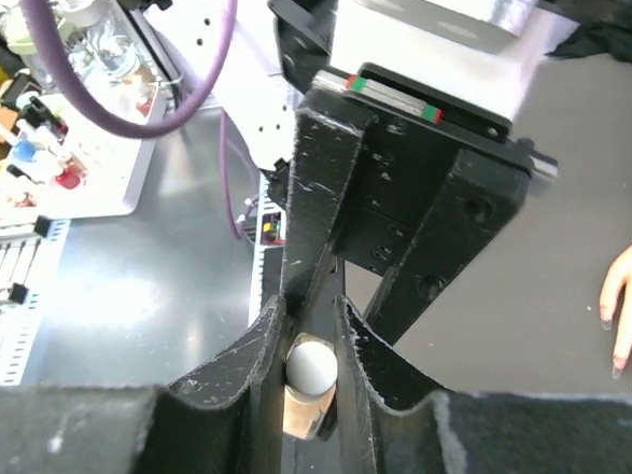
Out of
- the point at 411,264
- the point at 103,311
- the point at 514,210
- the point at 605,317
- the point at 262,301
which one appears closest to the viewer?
the point at 514,210

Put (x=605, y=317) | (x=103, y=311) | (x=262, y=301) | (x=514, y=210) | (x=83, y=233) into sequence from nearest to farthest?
1. (x=514, y=210)
2. (x=605, y=317)
3. (x=262, y=301)
4. (x=103, y=311)
5. (x=83, y=233)

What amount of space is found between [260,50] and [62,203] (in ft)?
1.558

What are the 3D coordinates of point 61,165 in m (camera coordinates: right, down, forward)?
(-0.429, -0.121, 0.718)

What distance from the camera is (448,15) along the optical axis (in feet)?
0.310

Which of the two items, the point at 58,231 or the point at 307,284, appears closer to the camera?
the point at 307,284

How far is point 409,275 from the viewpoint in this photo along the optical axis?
0.140m

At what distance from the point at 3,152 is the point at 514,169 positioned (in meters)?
0.960

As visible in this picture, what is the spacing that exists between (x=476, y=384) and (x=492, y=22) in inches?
18.00

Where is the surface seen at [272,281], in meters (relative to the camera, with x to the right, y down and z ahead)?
(-0.059, 0.062, 0.580)

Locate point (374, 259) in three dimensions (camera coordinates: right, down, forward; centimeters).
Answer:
(2.6, 1.0, 19.1)

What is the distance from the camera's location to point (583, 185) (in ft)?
1.806

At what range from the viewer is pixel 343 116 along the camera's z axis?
12.1 cm

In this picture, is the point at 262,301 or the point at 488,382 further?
the point at 262,301

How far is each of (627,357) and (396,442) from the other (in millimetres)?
516

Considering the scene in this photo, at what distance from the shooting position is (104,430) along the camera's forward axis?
0.106 feet

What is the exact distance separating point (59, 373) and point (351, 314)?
2.012 ft

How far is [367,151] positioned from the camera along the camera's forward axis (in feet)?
0.459

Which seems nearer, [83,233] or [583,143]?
[583,143]

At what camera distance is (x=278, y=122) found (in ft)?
1.496

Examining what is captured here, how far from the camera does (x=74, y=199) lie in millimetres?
702

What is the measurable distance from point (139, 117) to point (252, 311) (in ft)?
1.420

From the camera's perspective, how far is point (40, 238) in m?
0.711
